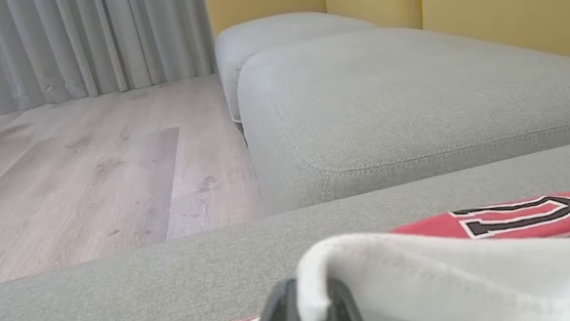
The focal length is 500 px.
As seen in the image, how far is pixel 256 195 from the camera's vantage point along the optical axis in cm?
144.4

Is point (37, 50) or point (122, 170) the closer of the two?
point (122, 170)

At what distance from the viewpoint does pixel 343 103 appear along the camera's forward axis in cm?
76.0

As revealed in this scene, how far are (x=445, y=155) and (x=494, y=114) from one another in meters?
0.100

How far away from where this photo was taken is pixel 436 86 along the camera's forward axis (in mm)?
737

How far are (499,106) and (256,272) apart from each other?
0.470 metres

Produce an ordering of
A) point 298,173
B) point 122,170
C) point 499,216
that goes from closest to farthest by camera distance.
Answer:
point 499,216, point 298,173, point 122,170

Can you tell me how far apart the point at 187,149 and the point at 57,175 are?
488mm

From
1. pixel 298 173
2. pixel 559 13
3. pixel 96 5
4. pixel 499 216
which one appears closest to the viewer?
pixel 499 216

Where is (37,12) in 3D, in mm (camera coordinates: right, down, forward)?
(-1553, -913, 3407)

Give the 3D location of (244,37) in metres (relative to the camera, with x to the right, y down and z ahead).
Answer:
(-0.149, -0.455, 2.013)

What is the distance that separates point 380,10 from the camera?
75.33 inches

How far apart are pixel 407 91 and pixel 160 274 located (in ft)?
1.684

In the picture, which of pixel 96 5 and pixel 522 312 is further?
pixel 96 5

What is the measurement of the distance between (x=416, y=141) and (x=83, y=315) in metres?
0.434

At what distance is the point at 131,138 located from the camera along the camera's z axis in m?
2.293

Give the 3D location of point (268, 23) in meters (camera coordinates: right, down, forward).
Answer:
(-0.067, -0.567, 2.248)

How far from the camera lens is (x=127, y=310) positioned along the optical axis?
29.3 centimetres

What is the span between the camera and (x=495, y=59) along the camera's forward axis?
859 millimetres

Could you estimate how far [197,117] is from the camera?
247.6 cm

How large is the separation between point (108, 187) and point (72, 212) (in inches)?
7.50

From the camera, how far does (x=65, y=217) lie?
1.511 metres

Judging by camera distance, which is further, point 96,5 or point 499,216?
point 96,5
